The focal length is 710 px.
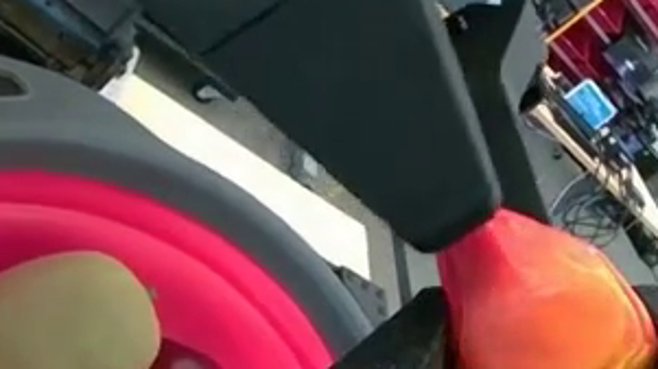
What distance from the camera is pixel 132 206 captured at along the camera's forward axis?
0.246 meters

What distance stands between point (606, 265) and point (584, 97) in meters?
2.670

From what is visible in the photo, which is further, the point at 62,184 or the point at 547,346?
the point at 62,184

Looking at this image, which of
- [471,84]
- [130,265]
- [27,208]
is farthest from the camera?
[130,265]

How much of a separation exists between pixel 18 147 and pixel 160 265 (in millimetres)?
66

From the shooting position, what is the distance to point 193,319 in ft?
0.865

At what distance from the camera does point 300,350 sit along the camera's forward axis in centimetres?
27.2

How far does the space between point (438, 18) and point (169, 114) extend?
24.25 inches

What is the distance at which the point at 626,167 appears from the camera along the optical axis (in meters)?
2.732

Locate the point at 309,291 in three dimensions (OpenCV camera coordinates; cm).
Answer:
(-0.6, 4.0, 27.1)

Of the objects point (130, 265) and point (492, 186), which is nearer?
point (492, 186)

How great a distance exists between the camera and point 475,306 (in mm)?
94

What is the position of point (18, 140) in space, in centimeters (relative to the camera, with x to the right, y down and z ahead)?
(-8.1, -1.2, 20.9)

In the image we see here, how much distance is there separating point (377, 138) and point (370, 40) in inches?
0.49

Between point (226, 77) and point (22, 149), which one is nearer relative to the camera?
point (226, 77)

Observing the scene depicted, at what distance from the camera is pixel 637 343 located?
86mm

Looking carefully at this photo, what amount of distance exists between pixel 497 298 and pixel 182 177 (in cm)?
17.2

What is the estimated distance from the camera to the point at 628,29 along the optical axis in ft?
16.220

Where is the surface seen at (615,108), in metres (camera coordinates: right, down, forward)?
(1.144, -0.309, 2.671)

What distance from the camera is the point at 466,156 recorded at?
3.36 inches

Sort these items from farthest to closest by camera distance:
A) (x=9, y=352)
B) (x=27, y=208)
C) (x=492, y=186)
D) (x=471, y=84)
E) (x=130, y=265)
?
(x=130, y=265) > (x=27, y=208) > (x=9, y=352) > (x=471, y=84) > (x=492, y=186)

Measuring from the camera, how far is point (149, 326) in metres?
0.220

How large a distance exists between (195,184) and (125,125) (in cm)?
2.9
